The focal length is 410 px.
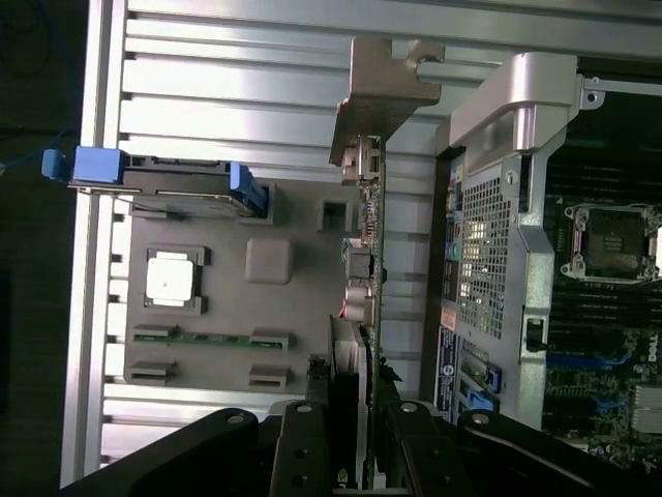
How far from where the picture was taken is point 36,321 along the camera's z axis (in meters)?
1.297

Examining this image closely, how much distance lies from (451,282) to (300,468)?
31.2 cm

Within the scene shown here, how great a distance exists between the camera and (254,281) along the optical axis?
25.9 cm

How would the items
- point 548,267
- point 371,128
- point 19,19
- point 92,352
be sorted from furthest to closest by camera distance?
1. point 19,19
2. point 92,352
3. point 548,267
4. point 371,128

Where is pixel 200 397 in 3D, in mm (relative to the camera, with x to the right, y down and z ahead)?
(-129, 143, 402)

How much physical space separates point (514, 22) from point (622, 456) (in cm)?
44.6

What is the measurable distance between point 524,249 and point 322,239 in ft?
0.658

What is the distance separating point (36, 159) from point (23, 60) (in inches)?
12.29

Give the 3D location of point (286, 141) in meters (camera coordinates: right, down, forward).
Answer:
(-0.044, -0.111, 0.404)

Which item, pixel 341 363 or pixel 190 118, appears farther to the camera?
pixel 190 118

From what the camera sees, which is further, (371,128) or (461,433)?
(371,128)

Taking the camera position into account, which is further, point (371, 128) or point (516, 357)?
point (516, 357)

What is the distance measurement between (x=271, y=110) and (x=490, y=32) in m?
0.235

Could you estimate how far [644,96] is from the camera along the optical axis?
9.74 inches

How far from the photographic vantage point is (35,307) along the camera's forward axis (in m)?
1.297

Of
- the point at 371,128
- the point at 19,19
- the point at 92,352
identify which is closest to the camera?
the point at 371,128

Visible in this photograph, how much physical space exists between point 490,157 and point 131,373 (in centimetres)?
35.9

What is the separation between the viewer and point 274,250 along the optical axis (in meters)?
0.258

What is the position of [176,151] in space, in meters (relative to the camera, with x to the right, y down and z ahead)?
(-0.152, -0.100, 0.401)

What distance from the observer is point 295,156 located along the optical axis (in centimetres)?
40.4

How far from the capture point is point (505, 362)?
0.843 feet

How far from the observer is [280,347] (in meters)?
0.375

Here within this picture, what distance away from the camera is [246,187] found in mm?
252
